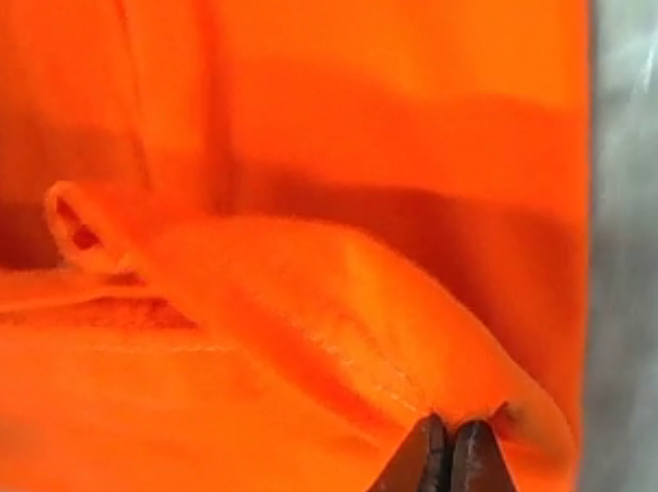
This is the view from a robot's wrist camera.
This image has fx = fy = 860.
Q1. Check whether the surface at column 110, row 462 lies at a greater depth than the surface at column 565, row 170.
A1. Yes

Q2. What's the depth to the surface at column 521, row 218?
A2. Approximately 0.199m

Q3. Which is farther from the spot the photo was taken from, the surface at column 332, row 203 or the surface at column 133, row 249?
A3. The surface at column 332, row 203

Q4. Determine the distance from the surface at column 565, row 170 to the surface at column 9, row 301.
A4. Approximately 0.122m

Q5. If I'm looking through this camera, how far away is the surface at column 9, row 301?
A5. Approximately 0.189m

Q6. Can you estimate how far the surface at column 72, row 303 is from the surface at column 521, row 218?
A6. Approximately 0.099m

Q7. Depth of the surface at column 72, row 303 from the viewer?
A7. Approximately 0.188m

